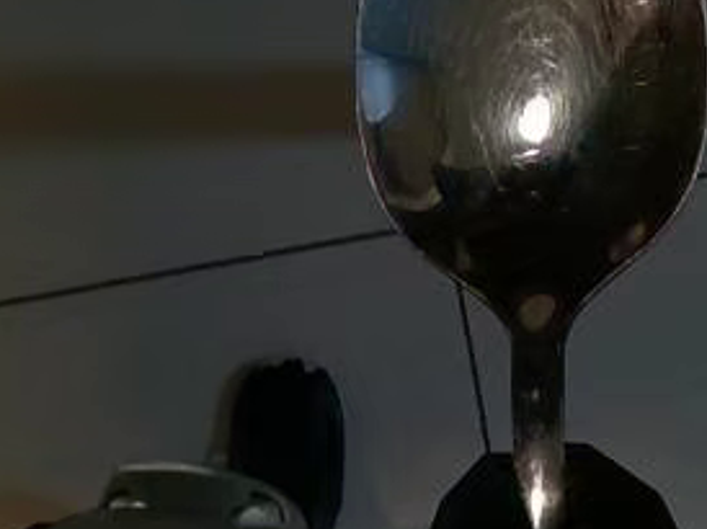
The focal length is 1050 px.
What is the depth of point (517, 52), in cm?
10.7
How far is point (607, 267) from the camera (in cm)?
11.1
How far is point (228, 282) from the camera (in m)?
0.655
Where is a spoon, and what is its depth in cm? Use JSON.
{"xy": [535, 27], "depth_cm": 10.6}
